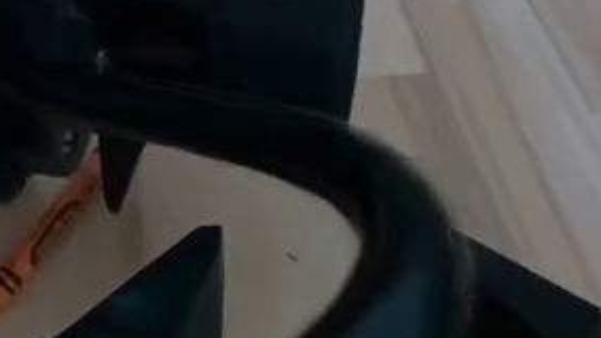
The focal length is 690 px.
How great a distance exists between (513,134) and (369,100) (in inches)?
2.52

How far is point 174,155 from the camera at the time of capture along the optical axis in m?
0.269

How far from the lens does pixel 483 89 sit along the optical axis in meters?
0.318

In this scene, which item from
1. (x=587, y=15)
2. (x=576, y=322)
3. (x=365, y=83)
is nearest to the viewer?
(x=576, y=322)

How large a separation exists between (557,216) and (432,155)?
0.054 metres

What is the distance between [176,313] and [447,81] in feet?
0.858

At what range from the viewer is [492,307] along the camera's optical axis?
8.2 cm

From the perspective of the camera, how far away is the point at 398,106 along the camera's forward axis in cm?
30.4

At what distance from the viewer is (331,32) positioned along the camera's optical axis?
0.163 metres

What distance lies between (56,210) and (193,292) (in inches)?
7.04

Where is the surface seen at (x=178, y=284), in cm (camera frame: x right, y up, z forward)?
(-1.5, -1.4, 8.3)

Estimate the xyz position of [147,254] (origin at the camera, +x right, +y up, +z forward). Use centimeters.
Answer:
(-5.5, -3.0, 24.3)

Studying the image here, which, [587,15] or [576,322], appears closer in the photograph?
[576,322]

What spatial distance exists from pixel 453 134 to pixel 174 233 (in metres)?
0.128

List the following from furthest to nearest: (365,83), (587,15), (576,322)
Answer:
(587,15)
(365,83)
(576,322)

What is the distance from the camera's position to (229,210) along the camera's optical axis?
0.849ft

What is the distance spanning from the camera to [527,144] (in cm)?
30.3

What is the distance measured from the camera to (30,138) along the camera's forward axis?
4.92 inches

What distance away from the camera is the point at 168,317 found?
2.90 inches

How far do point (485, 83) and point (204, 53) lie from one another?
0.191m

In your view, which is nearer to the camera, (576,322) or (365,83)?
(576,322)

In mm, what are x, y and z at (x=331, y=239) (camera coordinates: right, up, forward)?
(11, -26, 259)
